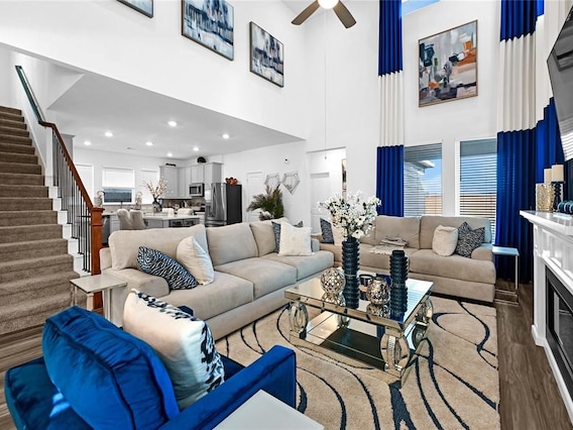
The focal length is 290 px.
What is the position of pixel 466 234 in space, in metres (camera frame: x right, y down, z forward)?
(2.34, 0.26, 3.63)

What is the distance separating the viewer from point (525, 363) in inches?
77.5

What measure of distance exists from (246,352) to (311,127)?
17.2 ft

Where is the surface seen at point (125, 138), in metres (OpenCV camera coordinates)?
(-3.57, -1.70, 6.63)

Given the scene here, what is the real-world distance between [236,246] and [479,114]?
4.29 m

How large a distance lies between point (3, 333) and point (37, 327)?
0.23m

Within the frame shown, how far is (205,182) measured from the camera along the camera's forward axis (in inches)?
334

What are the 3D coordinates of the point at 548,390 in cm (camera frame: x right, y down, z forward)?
(161, 107, 169)

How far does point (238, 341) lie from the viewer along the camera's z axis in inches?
93.5

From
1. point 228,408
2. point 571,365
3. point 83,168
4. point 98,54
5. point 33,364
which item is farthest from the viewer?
point 83,168

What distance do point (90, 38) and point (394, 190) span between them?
188 inches

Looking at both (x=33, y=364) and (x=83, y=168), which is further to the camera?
(x=83, y=168)

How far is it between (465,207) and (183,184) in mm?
7752

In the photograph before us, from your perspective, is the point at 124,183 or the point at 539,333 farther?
the point at 124,183

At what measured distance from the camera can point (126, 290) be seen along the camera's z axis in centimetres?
226

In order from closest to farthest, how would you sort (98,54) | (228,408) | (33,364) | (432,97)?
(228,408), (33,364), (98,54), (432,97)

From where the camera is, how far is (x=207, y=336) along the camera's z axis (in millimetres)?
995

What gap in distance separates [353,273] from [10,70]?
7.81m

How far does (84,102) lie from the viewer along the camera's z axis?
4.21 meters

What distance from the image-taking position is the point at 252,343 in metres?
2.33

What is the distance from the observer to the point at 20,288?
3.09m

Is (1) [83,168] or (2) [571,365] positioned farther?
(1) [83,168]

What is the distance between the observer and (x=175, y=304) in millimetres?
2177
